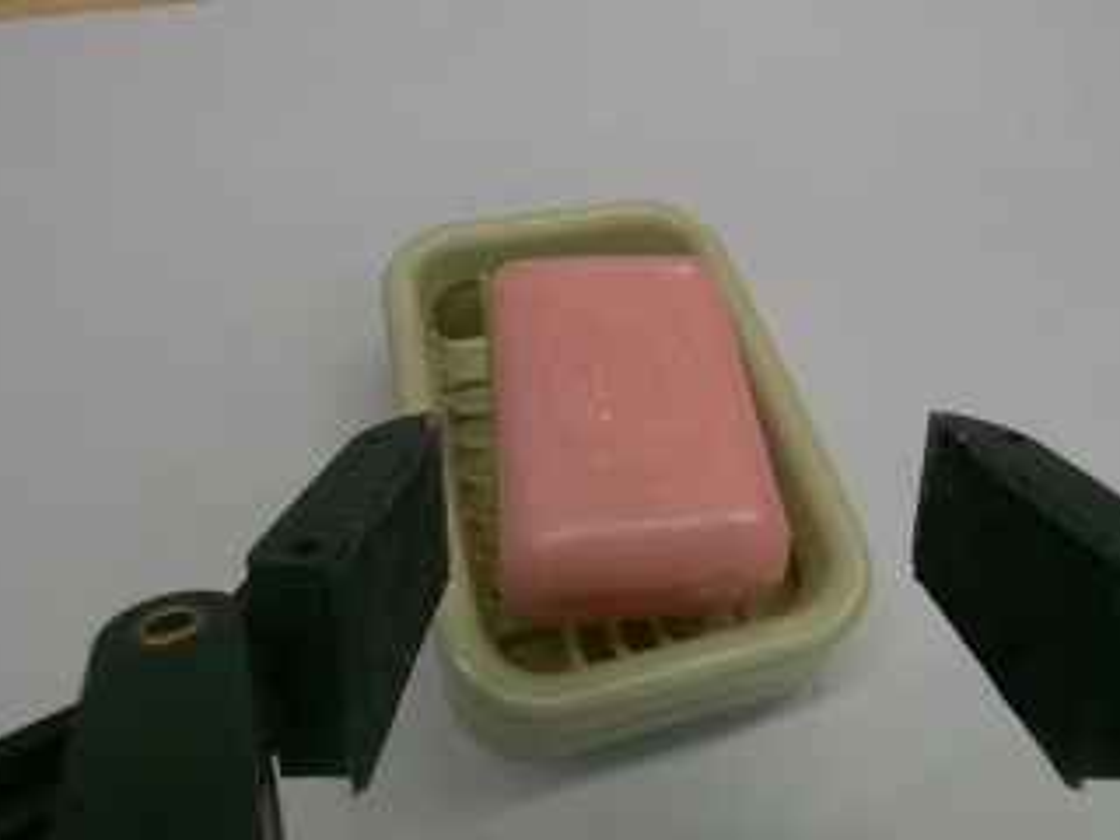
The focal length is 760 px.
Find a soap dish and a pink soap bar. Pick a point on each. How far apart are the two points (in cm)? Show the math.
Soap dish: pixel (817, 603), depth: about 14.3 cm
Pink soap bar: pixel (628, 421), depth: about 14.7 cm
Difference across the image: about 4.9 cm
Depth difference = 14.7 - 14.3 = 0.4 cm
Straight-line distance = sqrt(difference across the image^2 + depth difference^2) = sqrt(4.9^2 + 0.4^2) = 4.9 cm
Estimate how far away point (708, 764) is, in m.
0.155
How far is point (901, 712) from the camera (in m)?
0.163
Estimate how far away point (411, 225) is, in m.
0.234
